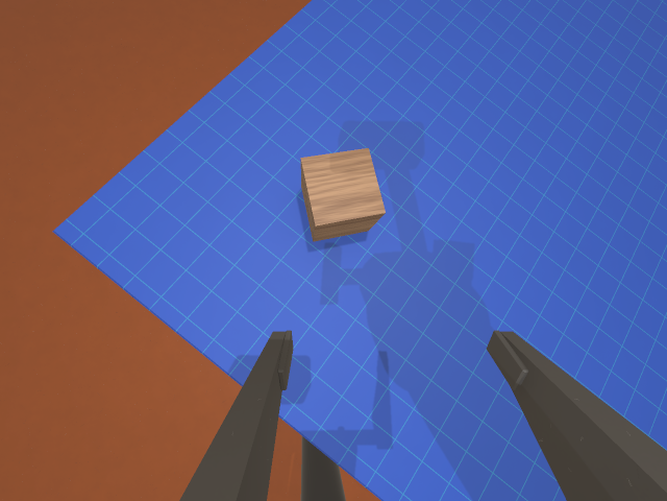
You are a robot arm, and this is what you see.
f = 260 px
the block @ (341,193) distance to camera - 18 cm
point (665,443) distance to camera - 23 cm
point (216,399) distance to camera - 92 cm
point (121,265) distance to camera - 21 cm
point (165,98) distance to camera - 110 cm
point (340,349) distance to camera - 22 cm
